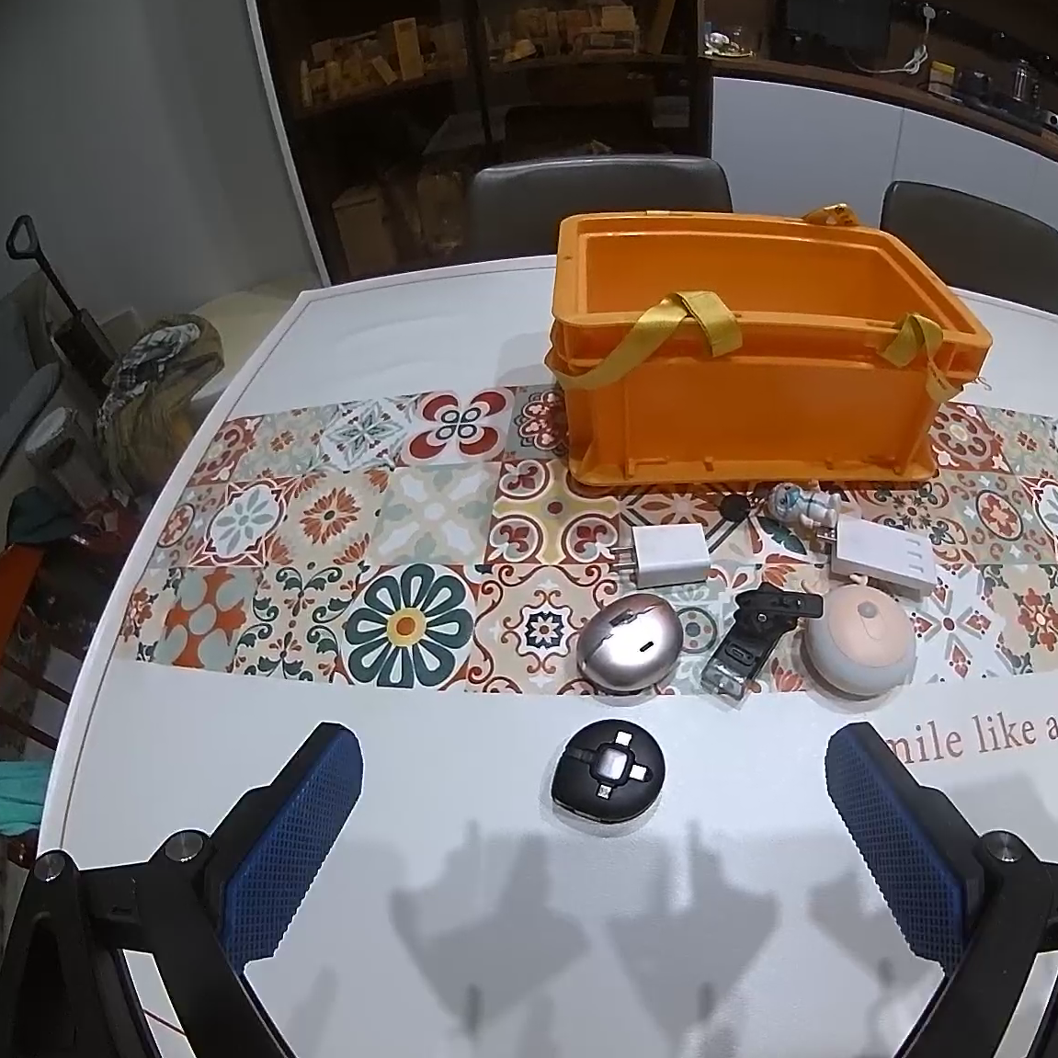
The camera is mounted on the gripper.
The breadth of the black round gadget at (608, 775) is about 5.4 cm.
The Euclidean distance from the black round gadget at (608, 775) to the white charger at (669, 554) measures 14.5 cm.
